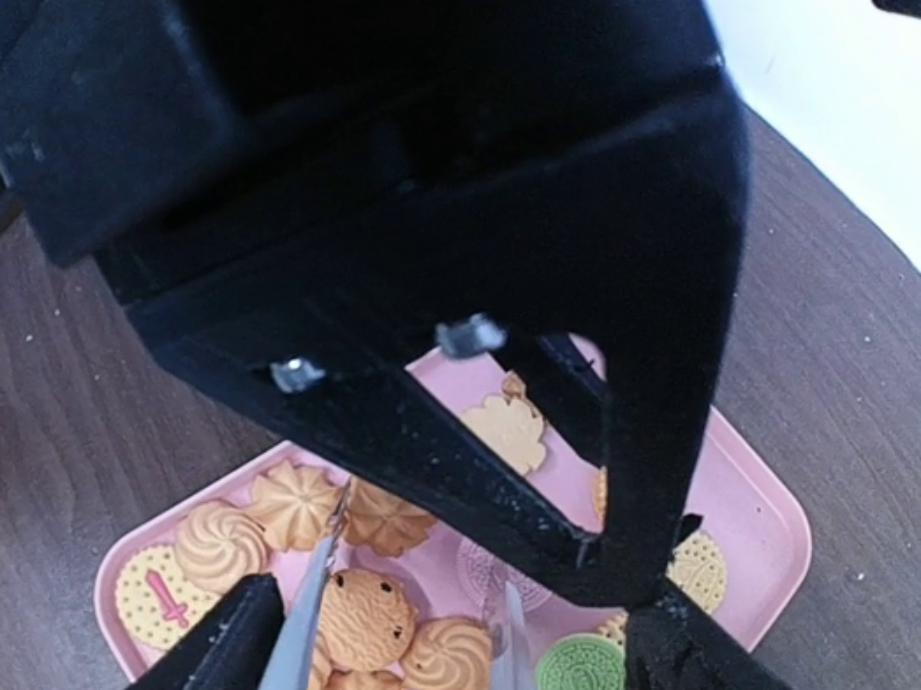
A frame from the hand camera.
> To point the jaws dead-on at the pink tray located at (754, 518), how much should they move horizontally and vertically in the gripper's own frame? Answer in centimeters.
right 16.5 centimeters, then down 13.7 centimeters
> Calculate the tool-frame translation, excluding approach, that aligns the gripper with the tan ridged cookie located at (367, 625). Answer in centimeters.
left 3.2 centimeters, then down 11.8 centimeters
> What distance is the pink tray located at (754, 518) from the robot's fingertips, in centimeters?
25.6 centimeters
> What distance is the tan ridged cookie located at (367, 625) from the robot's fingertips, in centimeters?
14.3 centimeters
